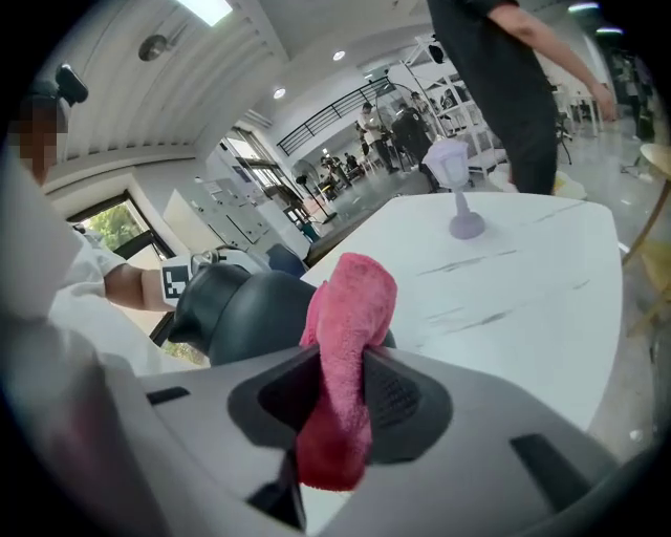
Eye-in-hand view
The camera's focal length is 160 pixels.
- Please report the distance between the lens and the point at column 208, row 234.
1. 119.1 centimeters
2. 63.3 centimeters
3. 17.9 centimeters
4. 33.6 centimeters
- 1. 119.1 centimeters
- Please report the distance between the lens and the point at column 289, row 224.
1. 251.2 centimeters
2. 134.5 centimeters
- 1. 251.2 centimeters
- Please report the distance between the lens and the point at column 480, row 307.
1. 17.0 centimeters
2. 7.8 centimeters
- 1. 17.0 centimeters
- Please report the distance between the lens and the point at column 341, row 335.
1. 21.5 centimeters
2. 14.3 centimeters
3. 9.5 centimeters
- 3. 9.5 centimeters
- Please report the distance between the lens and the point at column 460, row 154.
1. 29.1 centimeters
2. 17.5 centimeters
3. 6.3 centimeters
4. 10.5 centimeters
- 2. 17.5 centimeters
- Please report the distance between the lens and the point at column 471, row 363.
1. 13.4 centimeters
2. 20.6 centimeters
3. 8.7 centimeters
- 1. 13.4 centimeters
